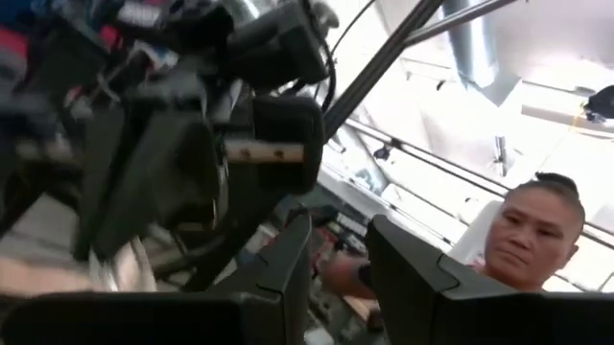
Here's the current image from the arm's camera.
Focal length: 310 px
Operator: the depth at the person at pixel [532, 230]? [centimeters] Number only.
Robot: 54.2
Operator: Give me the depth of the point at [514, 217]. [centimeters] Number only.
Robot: 56.6
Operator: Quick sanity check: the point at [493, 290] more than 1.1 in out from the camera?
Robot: Yes.
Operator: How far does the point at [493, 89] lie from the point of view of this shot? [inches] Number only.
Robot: 92.3
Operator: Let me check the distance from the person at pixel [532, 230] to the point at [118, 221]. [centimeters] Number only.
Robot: 63.4
